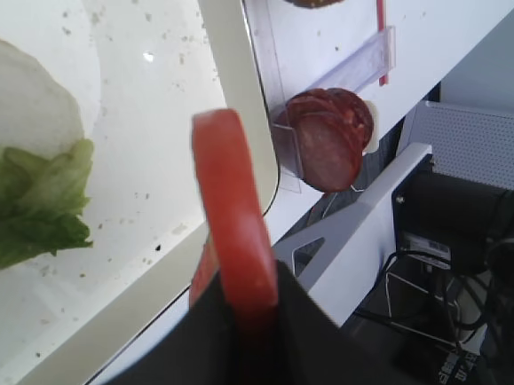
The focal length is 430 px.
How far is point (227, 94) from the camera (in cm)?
26.0
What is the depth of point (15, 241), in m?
0.169
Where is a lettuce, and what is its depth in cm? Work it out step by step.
Position in the image: (25, 199)
Endpoints: (29, 153), (29, 258)
Size in pixels = 258 − 153 = 105 px
Real size ≈ 4.4 cm
Distance from the camera = focal length × real size ÷ size in pixels = 430 × 4.4 ÷ 105 = 18.0 cm
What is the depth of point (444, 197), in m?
0.418
